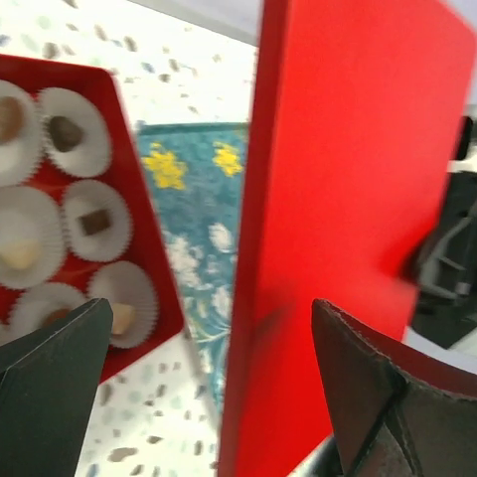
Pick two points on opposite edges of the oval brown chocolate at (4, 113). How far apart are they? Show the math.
Actual size ≈ 3.6 cm
Edges: (4, 96), (4, 143)
Size in pixels = 143 - 96 = 47 px
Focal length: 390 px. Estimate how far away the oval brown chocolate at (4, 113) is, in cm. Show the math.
Depth = focal length × actual size / size in pixels = 390 × 3.6 / 47 = 29.9 cm
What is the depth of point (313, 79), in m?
0.131
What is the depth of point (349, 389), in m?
0.103
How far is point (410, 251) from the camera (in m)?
0.248
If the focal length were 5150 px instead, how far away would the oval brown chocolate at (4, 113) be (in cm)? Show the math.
Depth = focal length × actual size / size in pixels = 5150 × 3.6 / 47 = 394.5 cm
